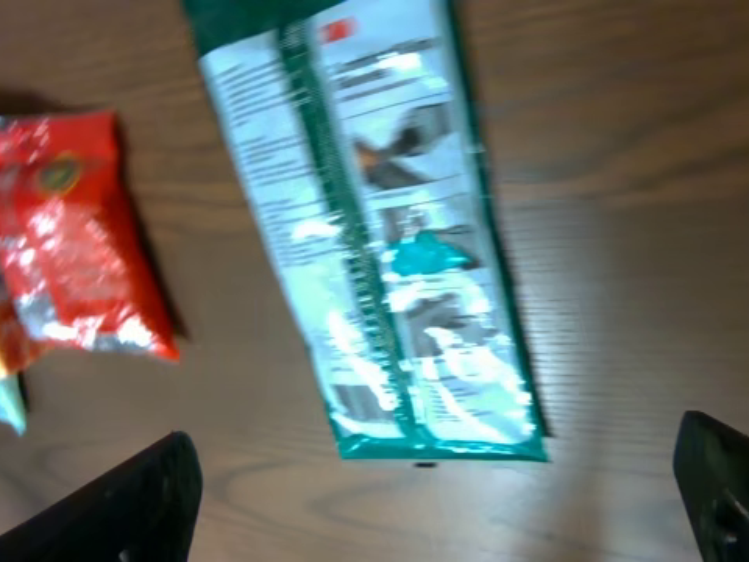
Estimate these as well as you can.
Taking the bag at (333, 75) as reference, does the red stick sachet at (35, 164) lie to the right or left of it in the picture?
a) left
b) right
a) left
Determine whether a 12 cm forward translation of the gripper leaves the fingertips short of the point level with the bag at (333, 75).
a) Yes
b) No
a) Yes
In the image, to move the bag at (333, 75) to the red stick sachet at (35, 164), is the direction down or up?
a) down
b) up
a) down
